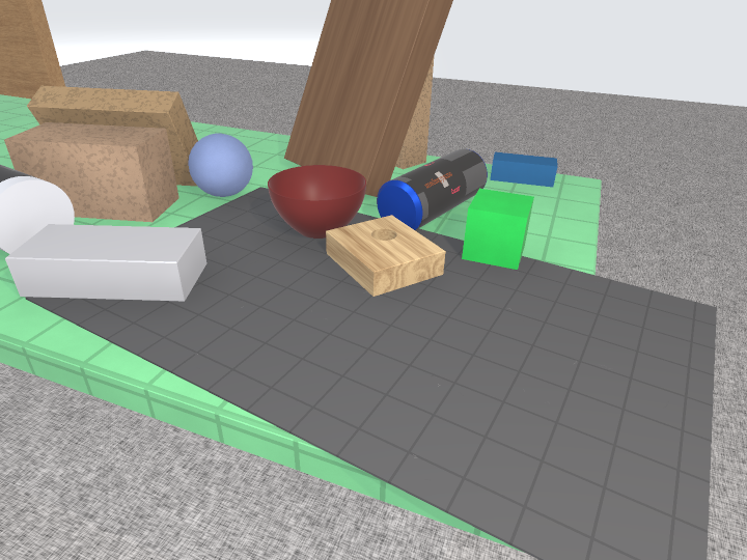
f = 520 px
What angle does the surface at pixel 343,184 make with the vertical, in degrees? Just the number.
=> 17
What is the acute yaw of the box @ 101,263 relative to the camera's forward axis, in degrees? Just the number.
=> 89
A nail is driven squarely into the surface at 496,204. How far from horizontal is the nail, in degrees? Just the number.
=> 90
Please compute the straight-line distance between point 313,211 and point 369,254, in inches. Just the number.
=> 2.7
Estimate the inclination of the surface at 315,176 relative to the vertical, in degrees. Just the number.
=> 12
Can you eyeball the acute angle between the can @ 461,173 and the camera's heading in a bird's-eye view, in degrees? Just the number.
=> 38
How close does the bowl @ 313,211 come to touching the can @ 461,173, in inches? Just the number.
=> 0.5
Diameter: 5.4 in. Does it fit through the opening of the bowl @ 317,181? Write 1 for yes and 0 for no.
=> 0
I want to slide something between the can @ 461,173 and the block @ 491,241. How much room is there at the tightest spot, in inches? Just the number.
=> 1.3
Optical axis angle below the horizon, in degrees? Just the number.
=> 32
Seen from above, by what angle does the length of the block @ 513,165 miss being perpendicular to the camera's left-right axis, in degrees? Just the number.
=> 76
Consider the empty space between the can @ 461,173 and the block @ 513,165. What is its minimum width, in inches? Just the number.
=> 2.5
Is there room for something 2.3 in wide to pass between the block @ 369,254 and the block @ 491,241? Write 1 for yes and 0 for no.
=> 0
